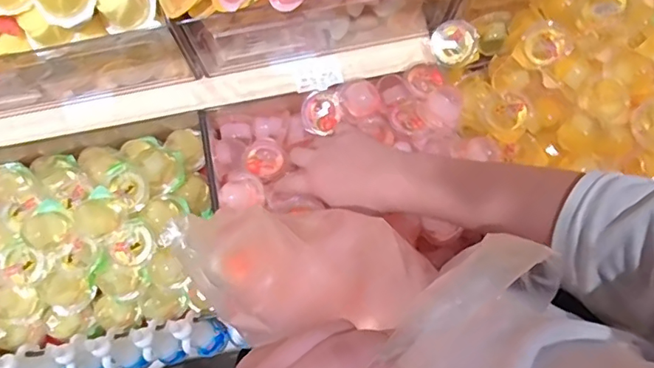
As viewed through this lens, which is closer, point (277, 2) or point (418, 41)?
point (277, 2)

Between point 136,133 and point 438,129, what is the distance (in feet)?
1.295

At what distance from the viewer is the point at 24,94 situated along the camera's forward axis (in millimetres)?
601

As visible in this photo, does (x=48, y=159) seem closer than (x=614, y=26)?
No

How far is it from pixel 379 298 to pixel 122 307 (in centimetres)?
37.0

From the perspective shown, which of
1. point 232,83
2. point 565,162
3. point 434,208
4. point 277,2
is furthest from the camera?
point 232,83

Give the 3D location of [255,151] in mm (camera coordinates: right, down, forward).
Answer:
(-89, -40, 637)

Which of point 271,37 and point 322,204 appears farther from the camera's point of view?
point 271,37

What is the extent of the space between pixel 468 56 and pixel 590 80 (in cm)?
14.1

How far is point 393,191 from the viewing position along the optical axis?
48.2 cm

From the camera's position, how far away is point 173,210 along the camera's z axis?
598 millimetres

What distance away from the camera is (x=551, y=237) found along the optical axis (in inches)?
16.01

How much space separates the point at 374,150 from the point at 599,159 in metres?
0.271

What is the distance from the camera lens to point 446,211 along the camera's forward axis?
45.7cm

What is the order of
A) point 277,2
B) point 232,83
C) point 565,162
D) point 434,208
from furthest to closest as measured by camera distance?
point 232,83 → point 565,162 → point 277,2 → point 434,208

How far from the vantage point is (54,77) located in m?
0.575

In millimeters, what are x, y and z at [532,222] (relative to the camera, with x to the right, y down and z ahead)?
(165, 30, 414)

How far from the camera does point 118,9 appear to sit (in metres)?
0.498

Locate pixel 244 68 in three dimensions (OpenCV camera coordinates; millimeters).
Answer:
(-103, -144, 644)

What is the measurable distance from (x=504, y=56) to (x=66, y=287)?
58.7cm

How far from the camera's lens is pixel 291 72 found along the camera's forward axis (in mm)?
650

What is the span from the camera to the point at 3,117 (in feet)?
2.095

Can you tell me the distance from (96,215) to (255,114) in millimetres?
235
